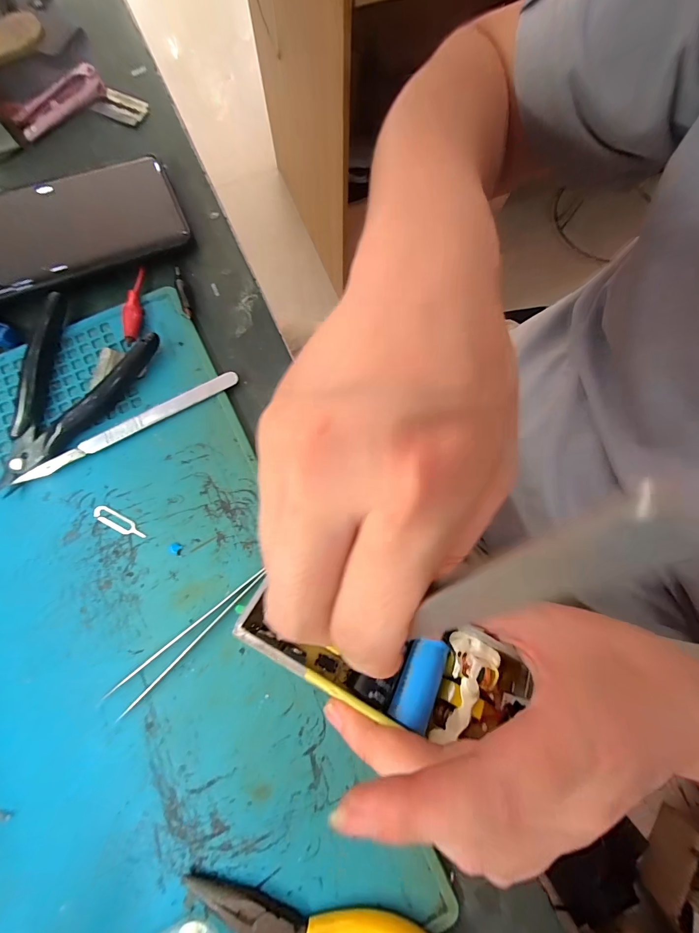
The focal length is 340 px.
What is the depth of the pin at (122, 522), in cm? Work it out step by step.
Opposite edges: (94, 509), (146, 538)
True size ≈ 3.4 cm
Size in pixels = sqrt((146 - 94)^2 + (538 - 509)^2) = 60 px
Depth = focal length * true size / size in pixels = 340 * 3.4 / 60 = 19.3 cm
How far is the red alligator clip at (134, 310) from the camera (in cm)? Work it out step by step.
Opposite edges: (140, 268), (137, 339)
True size ≈ 4.5 cm
Size in pixels = sqrt((140 - 137)^2 + (339 - 268)^2) = 71 px
Depth = focal length * true size / size in pixels = 340 * 4.5 / 71 = 21.5 cm
